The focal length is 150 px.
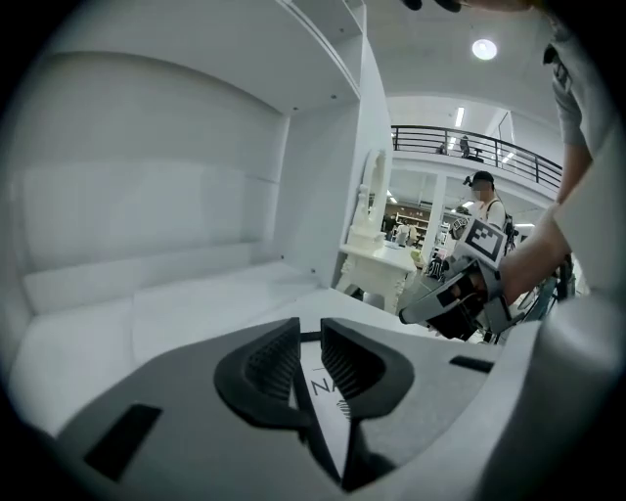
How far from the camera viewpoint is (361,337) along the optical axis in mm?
77

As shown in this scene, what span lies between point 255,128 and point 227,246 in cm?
34.2

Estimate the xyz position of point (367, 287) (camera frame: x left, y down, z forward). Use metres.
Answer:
(-0.349, 0.240, 0.884)

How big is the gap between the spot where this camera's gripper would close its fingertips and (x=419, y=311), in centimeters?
14.2

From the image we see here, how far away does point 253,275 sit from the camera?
0.371 m

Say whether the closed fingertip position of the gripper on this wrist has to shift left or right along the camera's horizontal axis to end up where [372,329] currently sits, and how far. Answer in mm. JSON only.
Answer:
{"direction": "right", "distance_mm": 31}

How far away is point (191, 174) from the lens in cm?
25.8

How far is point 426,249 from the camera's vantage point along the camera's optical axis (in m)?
3.131

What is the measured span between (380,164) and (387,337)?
153.9cm

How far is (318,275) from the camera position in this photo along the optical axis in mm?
408

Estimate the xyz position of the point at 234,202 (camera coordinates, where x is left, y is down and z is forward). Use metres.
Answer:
(0.211, -0.128, 0.365)

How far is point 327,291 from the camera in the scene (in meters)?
0.381

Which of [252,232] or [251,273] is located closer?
[251,273]

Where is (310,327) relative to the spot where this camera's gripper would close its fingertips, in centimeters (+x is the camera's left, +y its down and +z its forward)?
(1.1, 8.7, 13.7)

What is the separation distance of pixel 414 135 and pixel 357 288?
15.526 ft

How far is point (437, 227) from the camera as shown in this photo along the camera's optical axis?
292.0 centimetres

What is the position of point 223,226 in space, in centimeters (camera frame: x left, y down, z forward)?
(23.5, -6.0, 35.7)

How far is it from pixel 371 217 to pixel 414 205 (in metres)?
3.544

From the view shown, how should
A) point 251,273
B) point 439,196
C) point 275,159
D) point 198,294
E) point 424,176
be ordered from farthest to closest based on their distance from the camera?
point 424,176 → point 439,196 → point 275,159 → point 251,273 → point 198,294

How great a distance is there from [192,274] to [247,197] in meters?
0.253

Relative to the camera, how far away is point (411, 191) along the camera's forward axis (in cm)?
369.7

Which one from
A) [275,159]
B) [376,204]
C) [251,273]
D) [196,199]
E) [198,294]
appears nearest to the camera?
[198,294]

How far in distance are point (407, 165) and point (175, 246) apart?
456.3 centimetres

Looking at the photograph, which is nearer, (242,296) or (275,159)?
(242,296)

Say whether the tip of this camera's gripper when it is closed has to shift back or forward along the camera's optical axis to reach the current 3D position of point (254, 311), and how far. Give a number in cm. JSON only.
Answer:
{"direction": "forward", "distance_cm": 13.4}

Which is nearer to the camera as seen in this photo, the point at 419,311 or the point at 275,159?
the point at 419,311

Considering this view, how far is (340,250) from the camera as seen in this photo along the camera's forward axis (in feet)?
3.041
